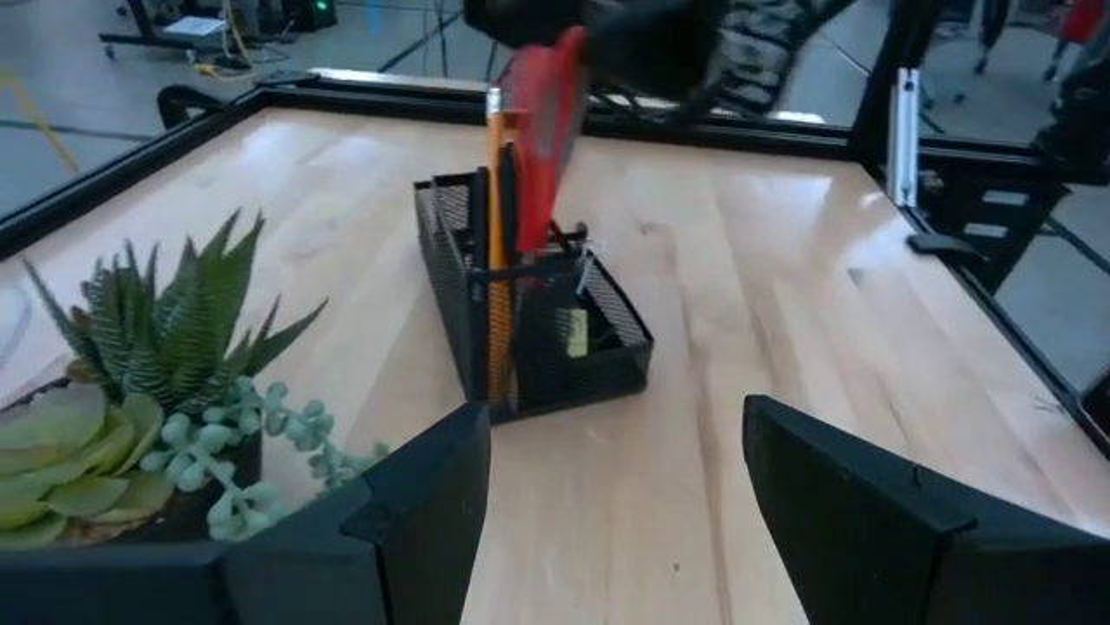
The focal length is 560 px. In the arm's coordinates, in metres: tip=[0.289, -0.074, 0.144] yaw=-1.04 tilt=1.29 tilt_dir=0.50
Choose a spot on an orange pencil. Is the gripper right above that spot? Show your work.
Orange pencil: at (495, 226)
Going straight down, the gripper lands: below the picture
Offset right in the picture ≈ -0.037 m
Offset up in the picture ≈ 0.170 m
Picture right, in the arm's axes = (cos(yaw), sin(yaw)) = (cos(-1.04), sin(-1.04)) = (0.506, -0.862)
Picture up, in the arm's axes = (-sin(yaw), cos(yaw)) = (0.862, 0.506)
Move = offset right · picture right + offset up · picture up = -0.037 · (0.506, -0.862) + 0.170 · (0.862, 0.506) = (0.128, 0.118) m
New position = tip + move = (0.289, -0.074) + (0.128, 0.118) = (0.417, 0.044) m
Length of the move = √(0.128² + 0.118²) = 0.174 m
Lined up (within 0.02 m)? 0.174 ≥ 0.02, so no
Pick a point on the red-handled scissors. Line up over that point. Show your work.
Red-handled scissors: at (550, 113)
Going straight down, the gripper lands: below the picture
Offset right in the picture ≈ -0.015 m
Offset up in the picture ≈ 0.186 m
Picture right, in the arm's axes = (cos(yaw), sin(yaw)) = (cos(-1.04), sin(-1.04)) = (0.506, -0.862)
Picture up, in the arm's axes = (-sin(yaw), cos(yaw)) = (0.862, 0.506)
Move = offset right · picture right + offset up · picture up = -0.015 · (0.506, -0.862) + 0.186 · (0.862, 0.506) = (0.153, 0.107) m
New position = tip + move = (0.289, -0.074) + (0.153, 0.107) = (0.442, 0.033) m
Length of the move = √(0.153² + 0.107²) = 0.187 m
Already lined up (within 0.02 m)? 0.187 ≥ 0.02, so no
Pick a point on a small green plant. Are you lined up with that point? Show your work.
Small green plant: at (139, 419)
Going straight down, the gripper lands: below the picture
Offset right in the picture ≈ -0.154 m
Offset up in the picture ≈ 0.063 m
Picture right, in the arm's axes = (cos(yaw), sin(yaw)) = (cos(-1.04), sin(-1.04)) = (0.506, -0.862)
Picture up, in the arm's axes = (-sin(yaw), cos(yaw)) = (0.862, 0.506)
Move = offset right · picture right + offset up · picture up = -0.154 · (0.506, -0.862) + 0.063 · (0.862, 0.506) = (-0.024, 0.165) m
New position = tip + move = (0.289, -0.074) + (-0.024, 0.165) = (0.265, 0.091) m
Length of the move = √((-0.024)² + 0.165²) = 0.167 m
Lined up (within 0.02 m)? 0.167 ≥ 0.02, so no
